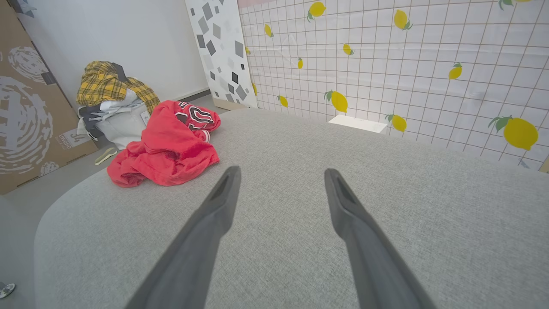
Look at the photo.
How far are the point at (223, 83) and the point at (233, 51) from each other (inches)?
About 11 in apart.
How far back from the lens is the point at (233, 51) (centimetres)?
Maybe 126 cm.
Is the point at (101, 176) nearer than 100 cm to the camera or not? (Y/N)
Y
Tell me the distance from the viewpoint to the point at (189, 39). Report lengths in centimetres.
Somewhere near 181 cm.
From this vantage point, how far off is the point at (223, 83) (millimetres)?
Roughly 1495 mm.
